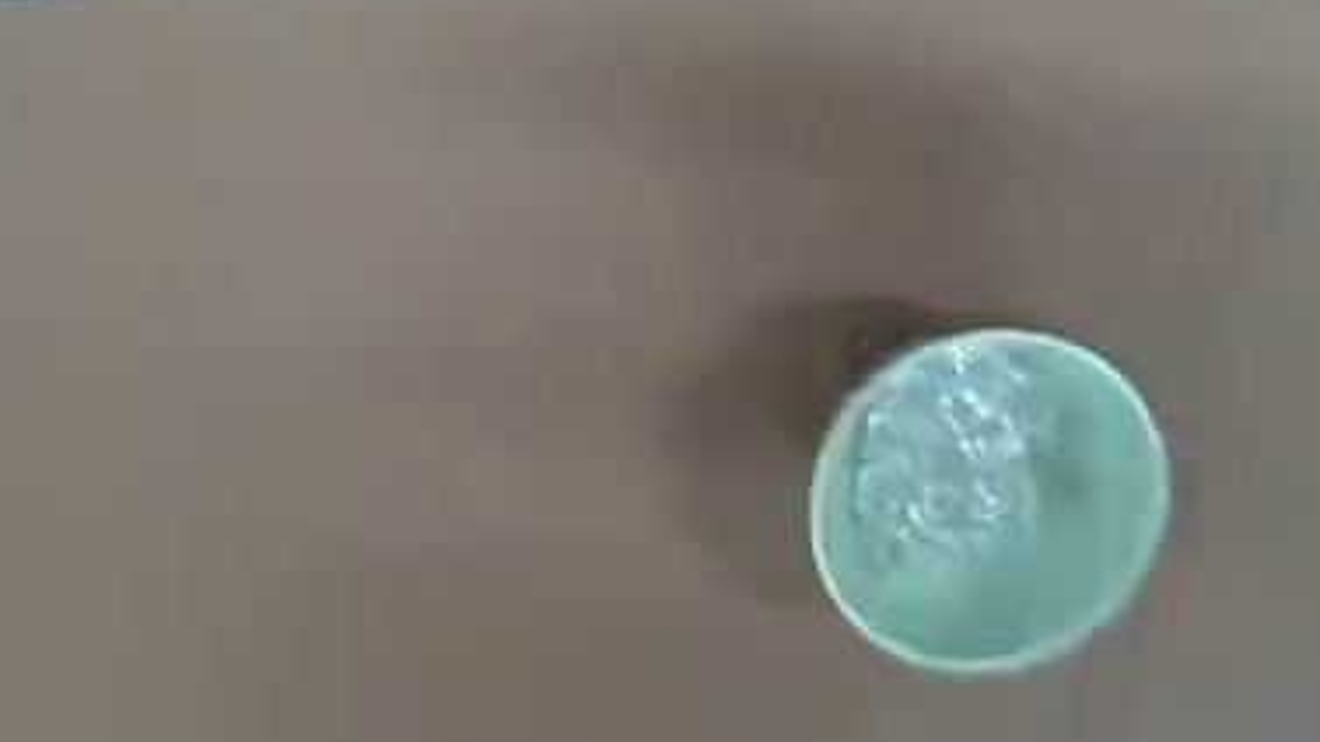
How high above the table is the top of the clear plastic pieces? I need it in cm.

approximately 1.9 cm

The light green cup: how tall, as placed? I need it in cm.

approximately 3.3 cm

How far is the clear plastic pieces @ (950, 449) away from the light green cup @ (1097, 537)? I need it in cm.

approximately 6.3 cm

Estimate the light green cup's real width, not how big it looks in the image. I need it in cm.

approximately 12.5 cm

